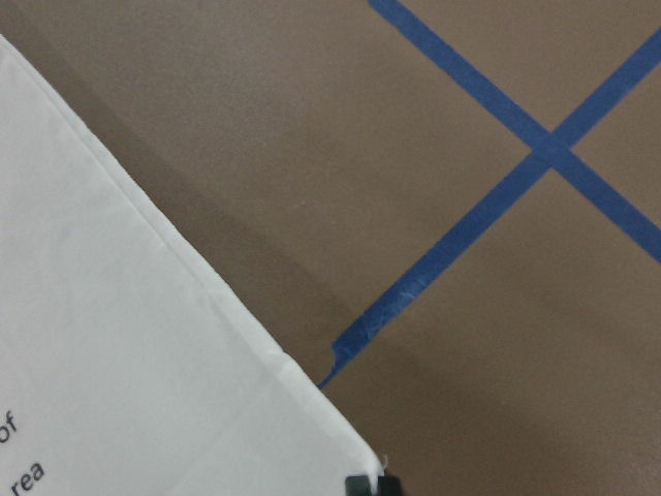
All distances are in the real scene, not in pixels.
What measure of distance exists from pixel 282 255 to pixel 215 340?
0.04 m

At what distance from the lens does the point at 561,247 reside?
187 mm

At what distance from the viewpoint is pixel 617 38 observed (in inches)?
7.82

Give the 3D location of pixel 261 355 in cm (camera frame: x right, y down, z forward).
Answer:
(-2.6, 4.1, 17.9)

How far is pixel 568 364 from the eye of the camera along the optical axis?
0.18 meters

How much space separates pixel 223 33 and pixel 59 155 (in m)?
0.09

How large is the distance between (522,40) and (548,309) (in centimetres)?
11.4

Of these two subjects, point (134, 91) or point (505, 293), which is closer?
point (505, 293)

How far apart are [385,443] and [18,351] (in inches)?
6.12

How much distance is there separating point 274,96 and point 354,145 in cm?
4.4

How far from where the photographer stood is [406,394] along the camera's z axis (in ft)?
0.60

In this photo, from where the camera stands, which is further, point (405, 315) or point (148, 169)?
point (148, 169)

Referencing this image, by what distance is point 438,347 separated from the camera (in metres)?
0.19

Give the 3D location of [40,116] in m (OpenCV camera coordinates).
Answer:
(-0.132, -0.059, 0.216)

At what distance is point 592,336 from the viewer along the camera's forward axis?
0.589 ft

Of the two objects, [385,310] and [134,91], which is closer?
[385,310]

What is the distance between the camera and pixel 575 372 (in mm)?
178

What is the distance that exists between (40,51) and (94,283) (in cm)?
12.7

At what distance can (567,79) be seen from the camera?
19.8 cm

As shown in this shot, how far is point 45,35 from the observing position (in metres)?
0.24

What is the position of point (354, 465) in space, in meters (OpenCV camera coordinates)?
(0.008, 0.074, 0.161)
